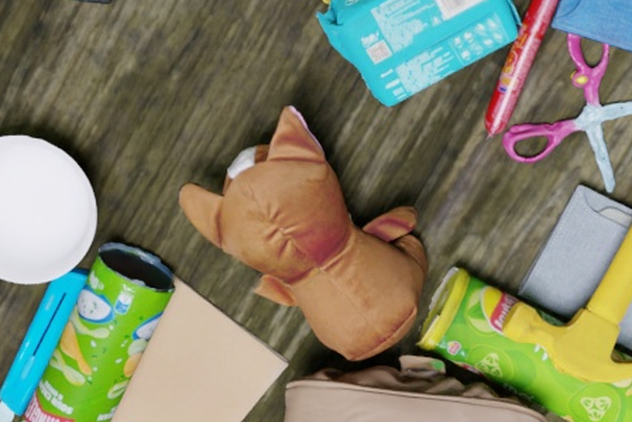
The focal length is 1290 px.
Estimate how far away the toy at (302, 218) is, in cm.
99.3
